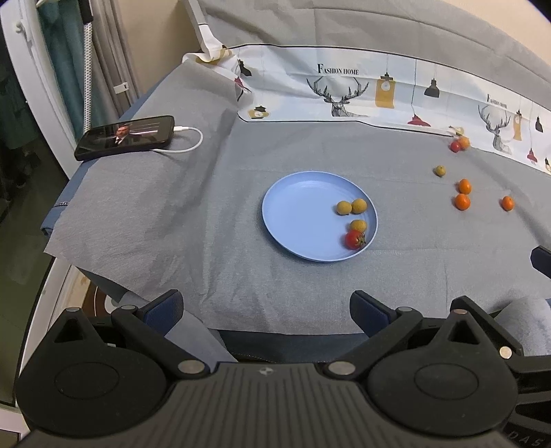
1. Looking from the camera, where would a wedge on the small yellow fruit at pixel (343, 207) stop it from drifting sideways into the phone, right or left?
left
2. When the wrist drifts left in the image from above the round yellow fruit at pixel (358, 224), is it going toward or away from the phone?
toward
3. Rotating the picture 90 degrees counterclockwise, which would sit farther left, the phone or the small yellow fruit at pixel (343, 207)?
the phone
